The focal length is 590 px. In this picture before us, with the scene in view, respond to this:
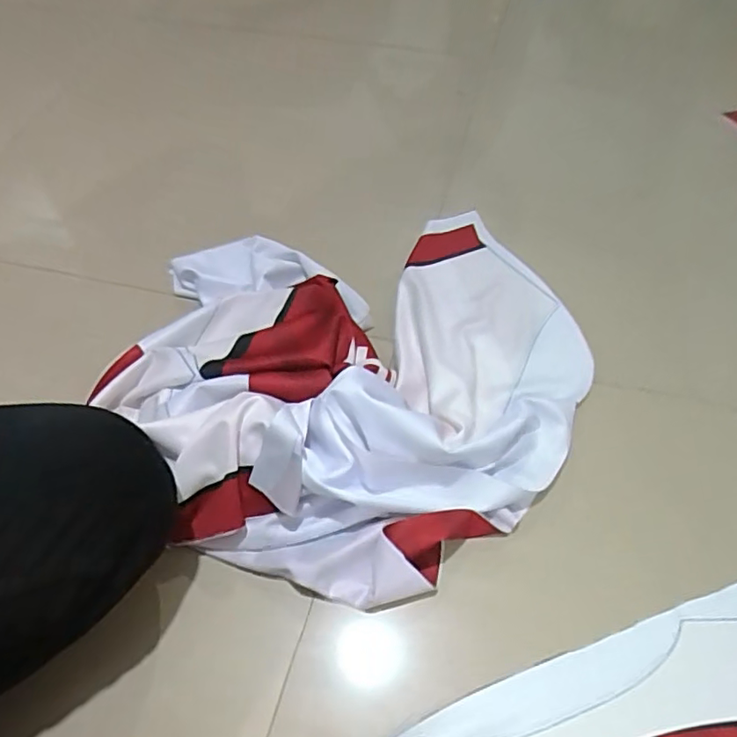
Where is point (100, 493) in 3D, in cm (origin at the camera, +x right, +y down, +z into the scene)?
(-16.7, 7.8, 36.6)

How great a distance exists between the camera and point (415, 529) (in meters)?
0.452

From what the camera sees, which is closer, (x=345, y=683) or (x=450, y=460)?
(x=450, y=460)

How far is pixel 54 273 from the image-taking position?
65.9 cm

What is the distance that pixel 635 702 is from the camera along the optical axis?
15.81 inches

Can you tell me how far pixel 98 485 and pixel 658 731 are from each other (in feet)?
1.313

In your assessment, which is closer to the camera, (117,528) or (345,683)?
(117,528)

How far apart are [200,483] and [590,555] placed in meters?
0.326

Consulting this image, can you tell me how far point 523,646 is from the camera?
49.3 cm

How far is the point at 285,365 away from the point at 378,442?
4.69 inches

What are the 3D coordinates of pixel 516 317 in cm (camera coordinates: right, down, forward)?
(15.2, -5.3, 60.5)

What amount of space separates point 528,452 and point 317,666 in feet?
0.855

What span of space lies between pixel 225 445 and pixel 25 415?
139 millimetres

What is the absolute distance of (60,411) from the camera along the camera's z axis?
15.62 inches

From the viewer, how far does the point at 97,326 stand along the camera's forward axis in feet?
2.180

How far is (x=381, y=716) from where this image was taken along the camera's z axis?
498 millimetres

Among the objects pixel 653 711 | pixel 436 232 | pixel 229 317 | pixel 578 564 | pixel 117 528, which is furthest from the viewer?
pixel 436 232

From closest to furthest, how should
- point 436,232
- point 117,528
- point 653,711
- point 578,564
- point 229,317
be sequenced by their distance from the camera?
point 117,528, point 653,711, point 578,564, point 229,317, point 436,232

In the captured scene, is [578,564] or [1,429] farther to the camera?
[578,564]

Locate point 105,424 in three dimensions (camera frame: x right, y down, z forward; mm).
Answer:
(-179, 38, 401)

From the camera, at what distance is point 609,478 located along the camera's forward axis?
525 mm

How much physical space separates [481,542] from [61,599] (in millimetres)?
303

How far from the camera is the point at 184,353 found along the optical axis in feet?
1.798
